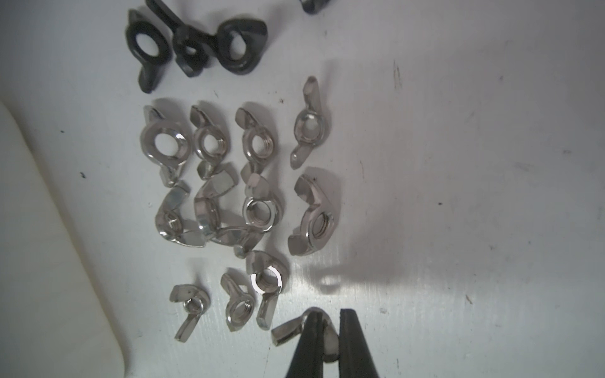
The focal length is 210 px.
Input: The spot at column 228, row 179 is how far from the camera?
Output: Around 105 millimetres
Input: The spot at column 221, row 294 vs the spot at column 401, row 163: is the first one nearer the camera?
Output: Nope
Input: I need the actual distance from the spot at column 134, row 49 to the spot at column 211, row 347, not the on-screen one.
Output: Around 158 millimetres
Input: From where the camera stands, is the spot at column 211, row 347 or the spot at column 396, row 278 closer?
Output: The spot at column 396, row 278
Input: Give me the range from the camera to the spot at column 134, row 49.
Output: Around 96 millimetres
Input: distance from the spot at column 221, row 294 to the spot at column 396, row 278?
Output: Around 97 millimetres
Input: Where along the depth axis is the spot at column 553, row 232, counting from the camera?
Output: Around 88 millimetres
